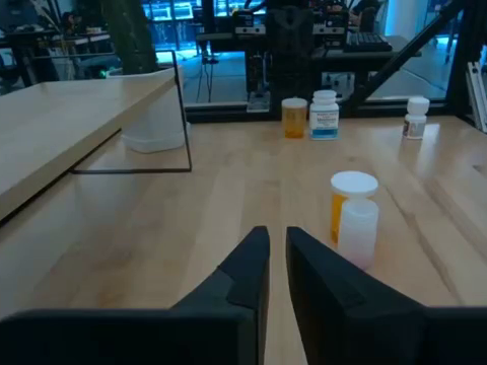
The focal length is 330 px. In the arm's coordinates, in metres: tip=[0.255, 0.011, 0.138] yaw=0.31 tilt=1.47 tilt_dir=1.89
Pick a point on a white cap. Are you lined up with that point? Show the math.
White cap: pixel (353, 184)
Going straight down, the gripper lands: below the picture
Error right in the picture ~ 0.086 m
Error up in the picture ~ 0.194 m
Picture right, in the arm's axes = (cos(yaw), sin(yaw)) = (cos(0.31), sin(0.31)) = (0.952, 0.305)
Picture up, in the arm's axes = (-sin(yaw), cos(yaw)) = (-0.305, 0.952)
Move = error right * picture right + error up * picture up = 0.086 * (0.952, 0.305) + 0.194 * (-0.305, 0.952) = (0.023, 0.211) m
Target = tip + move = (0.255, 0.011) + (0.023, 0.211) = (0.278, 0.222) m
Distance to move = sqrt(0.023**2 + 0.211**2) = 0.212 m
Lined up (within 0.02 m)? 0.212 >= 0.02, so no
